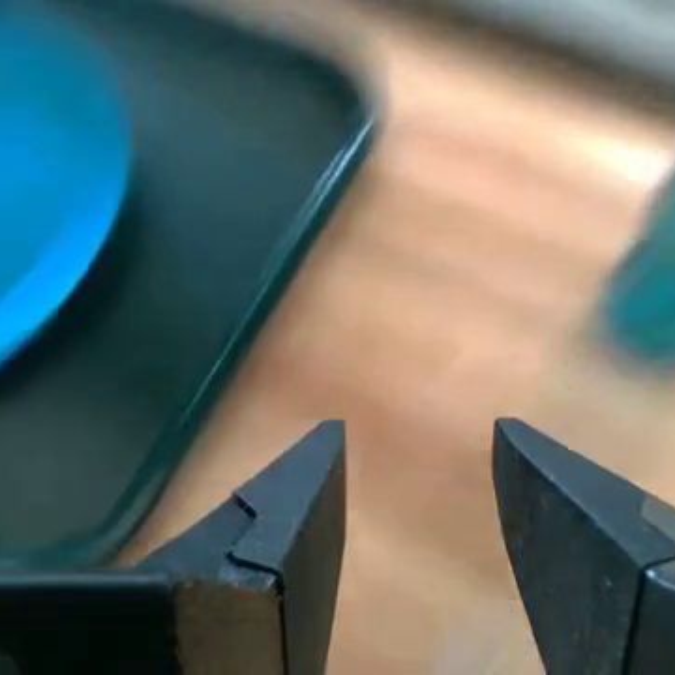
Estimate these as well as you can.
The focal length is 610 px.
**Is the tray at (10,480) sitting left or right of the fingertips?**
Left

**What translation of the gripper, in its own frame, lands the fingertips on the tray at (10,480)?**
18.4 cm to the left, 11.1 cm down, 15.5 cm forward

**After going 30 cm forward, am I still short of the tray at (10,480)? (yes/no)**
No

